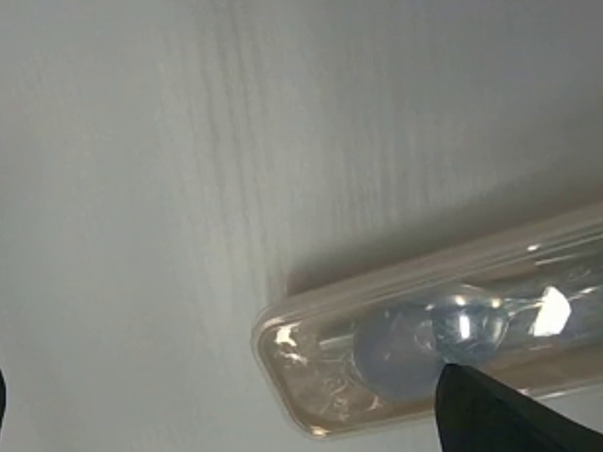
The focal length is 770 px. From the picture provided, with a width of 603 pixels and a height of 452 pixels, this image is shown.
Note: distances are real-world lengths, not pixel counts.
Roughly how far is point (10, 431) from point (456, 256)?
0.220m

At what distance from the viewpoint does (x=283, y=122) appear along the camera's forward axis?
0.247 metres

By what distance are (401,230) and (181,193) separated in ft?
0.249

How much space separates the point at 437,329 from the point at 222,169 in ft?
0.284

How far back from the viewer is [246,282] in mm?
272

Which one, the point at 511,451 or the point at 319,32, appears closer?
the point at 511,451

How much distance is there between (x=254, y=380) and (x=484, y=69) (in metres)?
0.137

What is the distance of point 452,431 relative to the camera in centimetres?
14.1

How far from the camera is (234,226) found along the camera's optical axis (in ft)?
0.870

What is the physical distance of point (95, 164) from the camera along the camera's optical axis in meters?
0.270

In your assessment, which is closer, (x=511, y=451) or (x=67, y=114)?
(x=511, y=451)

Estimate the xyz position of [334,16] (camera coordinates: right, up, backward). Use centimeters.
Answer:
(0.9, 6.1, -23.1)

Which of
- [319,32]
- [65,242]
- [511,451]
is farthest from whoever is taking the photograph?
[65,242]

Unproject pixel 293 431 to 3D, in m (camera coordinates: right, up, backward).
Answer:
(-0.003, -0.078, -0.290)

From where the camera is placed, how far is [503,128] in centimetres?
23.0

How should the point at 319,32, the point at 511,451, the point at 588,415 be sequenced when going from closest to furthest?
the point at 511,451
the point at 319,32
the point at 588,415

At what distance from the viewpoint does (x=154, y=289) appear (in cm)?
28.4

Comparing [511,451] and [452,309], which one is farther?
[452,309]

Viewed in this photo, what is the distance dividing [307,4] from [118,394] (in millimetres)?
171

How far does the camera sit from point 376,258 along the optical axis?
25.5 centimetres

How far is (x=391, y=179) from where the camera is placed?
0.244 m

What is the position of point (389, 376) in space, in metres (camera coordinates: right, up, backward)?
(0.028, -0.048, -0.246)

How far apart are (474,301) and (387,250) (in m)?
0.033
